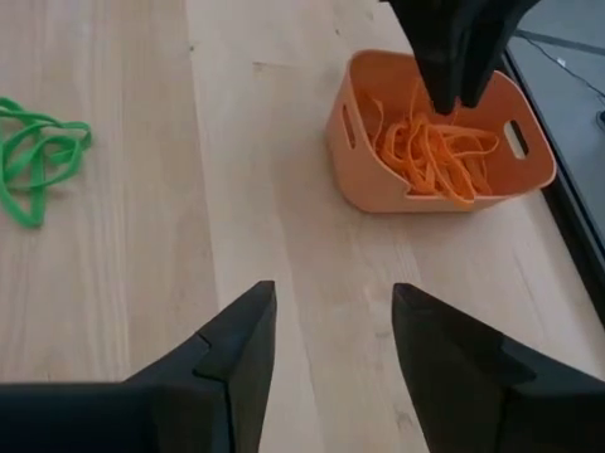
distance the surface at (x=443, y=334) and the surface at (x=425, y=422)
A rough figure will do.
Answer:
0.02 m
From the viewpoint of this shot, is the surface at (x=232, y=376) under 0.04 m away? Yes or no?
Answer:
No
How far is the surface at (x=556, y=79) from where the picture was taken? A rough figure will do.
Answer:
2.15 m
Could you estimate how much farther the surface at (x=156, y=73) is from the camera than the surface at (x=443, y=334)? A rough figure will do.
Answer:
0.20 m
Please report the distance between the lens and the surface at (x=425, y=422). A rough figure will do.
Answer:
0.09 m
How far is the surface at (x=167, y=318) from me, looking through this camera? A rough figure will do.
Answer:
0.21 m
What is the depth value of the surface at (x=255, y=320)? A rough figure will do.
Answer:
0.08 m
